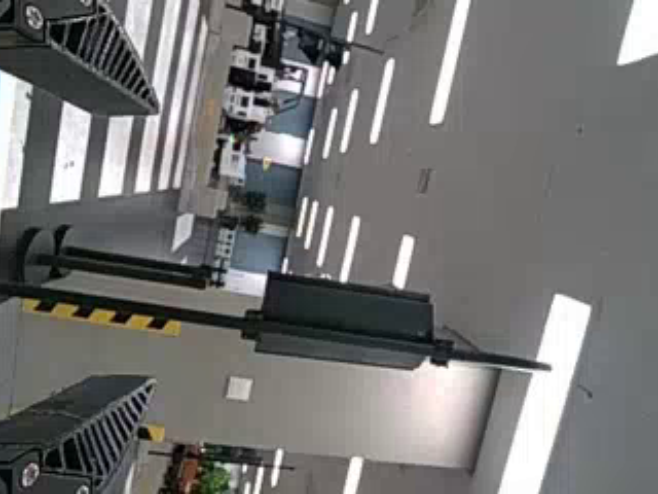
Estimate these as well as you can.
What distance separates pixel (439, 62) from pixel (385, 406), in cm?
~348.8 cm
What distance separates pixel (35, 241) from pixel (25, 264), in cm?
~12.5 cm
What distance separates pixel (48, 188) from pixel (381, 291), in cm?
~176.2 cm
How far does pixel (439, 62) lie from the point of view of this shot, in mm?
~4507 mm
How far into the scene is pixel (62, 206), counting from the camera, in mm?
~2435 mm
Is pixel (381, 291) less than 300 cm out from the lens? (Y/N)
Y
